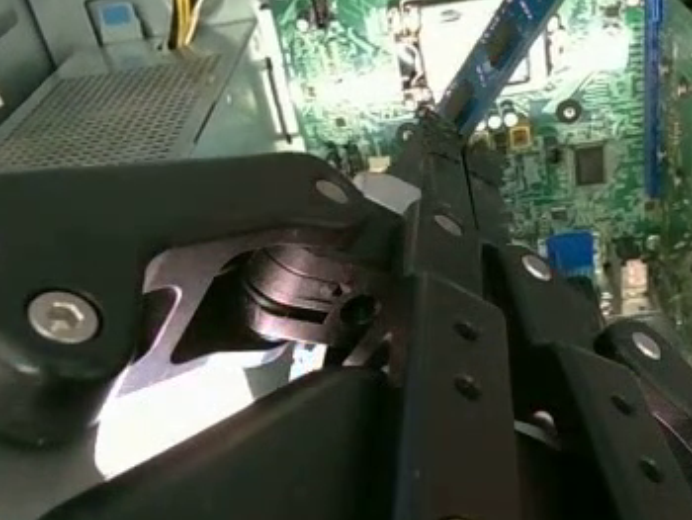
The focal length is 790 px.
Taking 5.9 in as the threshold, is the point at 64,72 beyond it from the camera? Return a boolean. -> True
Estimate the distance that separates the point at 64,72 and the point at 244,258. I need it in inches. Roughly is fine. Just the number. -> 10
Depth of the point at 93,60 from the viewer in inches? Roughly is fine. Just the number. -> 14
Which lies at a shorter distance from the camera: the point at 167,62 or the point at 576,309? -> point at 576,309
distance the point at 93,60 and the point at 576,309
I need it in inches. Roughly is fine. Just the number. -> 11
